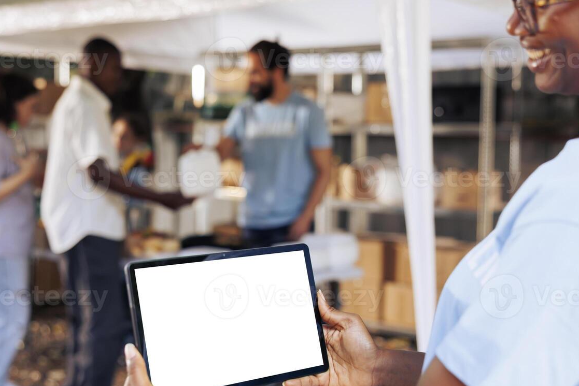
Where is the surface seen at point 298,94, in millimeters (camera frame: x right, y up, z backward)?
(50, 542, -3850)

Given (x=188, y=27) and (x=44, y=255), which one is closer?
(x=44, y=255)

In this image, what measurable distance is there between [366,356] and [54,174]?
2.35 meters

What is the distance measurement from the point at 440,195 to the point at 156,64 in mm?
2535

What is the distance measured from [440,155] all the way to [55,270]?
3411mm

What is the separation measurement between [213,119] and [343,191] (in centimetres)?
183

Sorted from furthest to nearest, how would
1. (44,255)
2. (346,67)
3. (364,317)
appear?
(346,67), (364,317), (44,255)

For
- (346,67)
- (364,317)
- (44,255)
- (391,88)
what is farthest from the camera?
(346,67)

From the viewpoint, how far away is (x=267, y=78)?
3.74 m

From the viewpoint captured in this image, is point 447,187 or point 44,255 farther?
point 447,187

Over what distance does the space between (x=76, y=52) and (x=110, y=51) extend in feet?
8.76

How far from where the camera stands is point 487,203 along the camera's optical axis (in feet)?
15.8

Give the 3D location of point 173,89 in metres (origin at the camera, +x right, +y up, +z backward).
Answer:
(-1.20, 1.07, -7.26)

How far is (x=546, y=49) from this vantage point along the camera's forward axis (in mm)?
810

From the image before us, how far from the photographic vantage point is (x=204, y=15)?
218 inches

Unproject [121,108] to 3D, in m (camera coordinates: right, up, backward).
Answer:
(-1.51, 0.76, -6.23)

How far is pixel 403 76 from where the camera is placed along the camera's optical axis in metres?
2.57

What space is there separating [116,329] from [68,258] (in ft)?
1.30

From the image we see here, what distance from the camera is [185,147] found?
3738 millimetres

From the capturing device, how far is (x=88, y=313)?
3101mm

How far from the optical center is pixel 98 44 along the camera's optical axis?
3146 mm

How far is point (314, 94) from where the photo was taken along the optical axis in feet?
18.6
